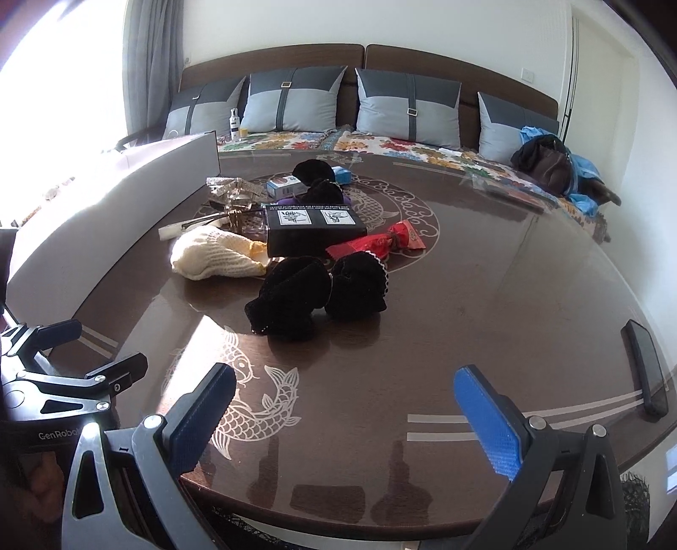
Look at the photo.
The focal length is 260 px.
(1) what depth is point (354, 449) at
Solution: 14.2 centimeters.
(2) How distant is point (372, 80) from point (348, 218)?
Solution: 128.8 centimeters.
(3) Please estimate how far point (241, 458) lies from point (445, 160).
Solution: 111.3 centimeters.
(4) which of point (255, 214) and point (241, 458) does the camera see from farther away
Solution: Point (255, 214).
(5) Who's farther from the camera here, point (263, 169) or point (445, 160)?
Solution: Point (445, 160).
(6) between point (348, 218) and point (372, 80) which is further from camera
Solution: Point (372, 80).
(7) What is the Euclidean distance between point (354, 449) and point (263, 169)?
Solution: 54.1 centimeters.
